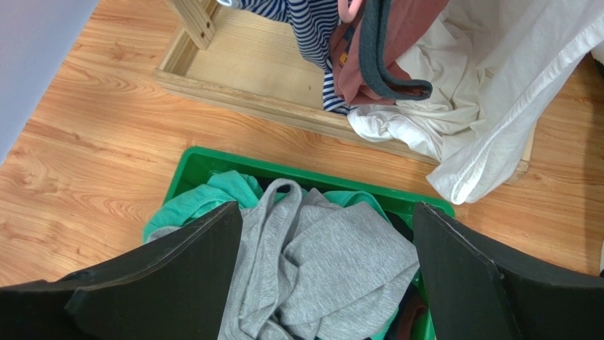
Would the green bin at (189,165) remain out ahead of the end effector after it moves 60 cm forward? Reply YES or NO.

NO

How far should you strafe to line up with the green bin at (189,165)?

From here, 19.4 cm left.

